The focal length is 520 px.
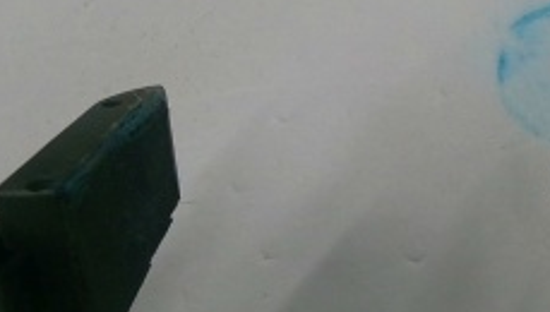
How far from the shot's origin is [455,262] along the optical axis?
0.118 m

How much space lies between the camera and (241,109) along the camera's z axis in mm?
157

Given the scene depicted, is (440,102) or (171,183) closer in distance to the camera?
(171,183)

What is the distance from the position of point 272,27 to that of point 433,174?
0.240 feet

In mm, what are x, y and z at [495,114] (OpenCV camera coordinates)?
(59, -11, 132)

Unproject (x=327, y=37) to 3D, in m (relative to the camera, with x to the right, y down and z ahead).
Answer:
(0.017, -0.037, 0.161)

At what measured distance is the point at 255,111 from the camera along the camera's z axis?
15.4 centimetres

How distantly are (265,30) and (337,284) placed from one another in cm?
8.6

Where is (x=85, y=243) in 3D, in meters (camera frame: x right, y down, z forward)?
(-0.026, 0.012, 0.075)

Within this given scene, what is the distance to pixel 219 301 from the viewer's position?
0.130 meters

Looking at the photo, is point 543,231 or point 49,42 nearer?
point 543,231

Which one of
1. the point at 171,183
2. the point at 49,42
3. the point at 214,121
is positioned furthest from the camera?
the point at 49,42

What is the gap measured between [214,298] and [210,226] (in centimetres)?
1.9

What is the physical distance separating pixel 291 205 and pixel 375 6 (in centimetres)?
7.1

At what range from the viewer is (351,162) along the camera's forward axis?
0.138 meters

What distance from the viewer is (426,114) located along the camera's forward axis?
0.138m

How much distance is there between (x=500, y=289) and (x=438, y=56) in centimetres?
6.8

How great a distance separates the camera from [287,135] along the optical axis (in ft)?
0.484

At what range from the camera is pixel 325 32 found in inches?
6.38

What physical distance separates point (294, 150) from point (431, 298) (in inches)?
2.12

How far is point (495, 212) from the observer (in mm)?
120

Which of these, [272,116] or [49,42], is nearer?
[272,116]

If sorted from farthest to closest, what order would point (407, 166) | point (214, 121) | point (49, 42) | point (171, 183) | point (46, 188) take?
point (49, 42), point (214, 121), point (407, 166), point (171, 183), point (46, 188)
